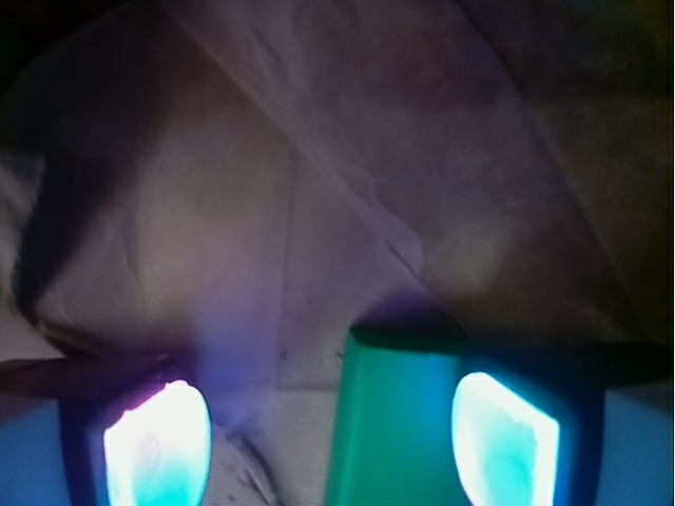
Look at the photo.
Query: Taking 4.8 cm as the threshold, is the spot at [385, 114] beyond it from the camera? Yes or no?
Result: Yes.
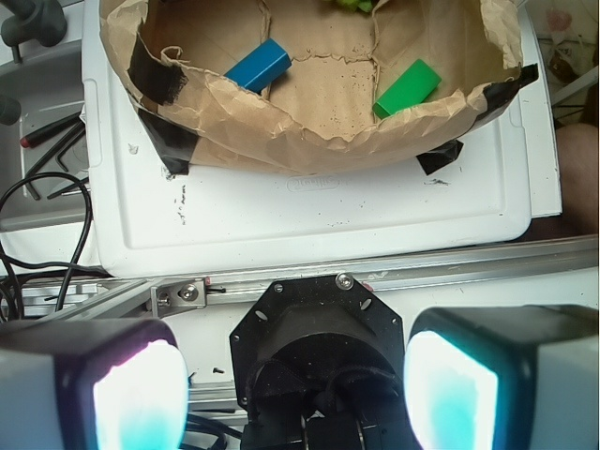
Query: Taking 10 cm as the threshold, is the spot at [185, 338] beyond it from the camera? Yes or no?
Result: Yes.
